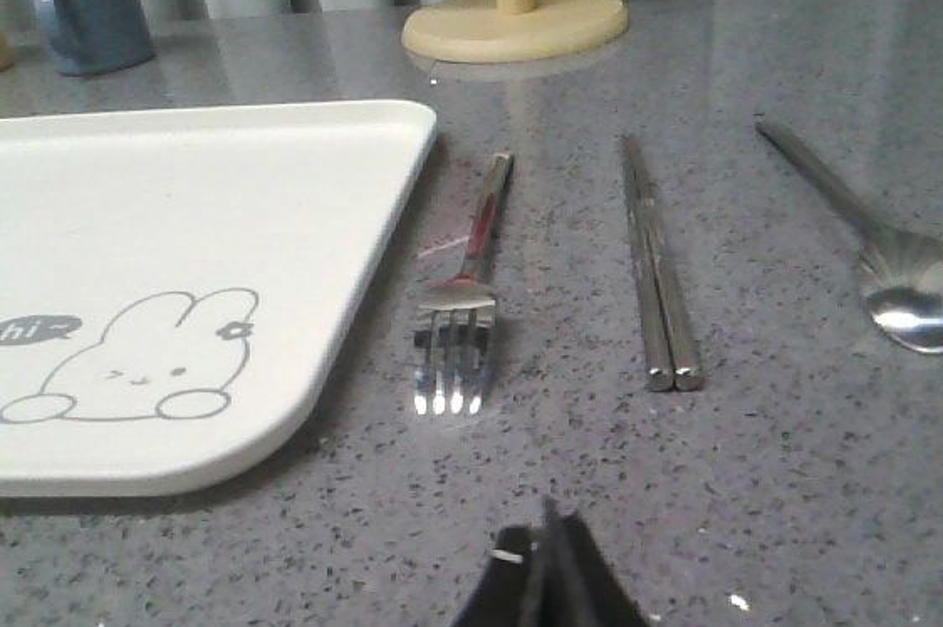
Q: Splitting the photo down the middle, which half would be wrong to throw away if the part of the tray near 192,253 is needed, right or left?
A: Left.
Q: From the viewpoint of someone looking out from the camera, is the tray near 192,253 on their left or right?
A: Left.
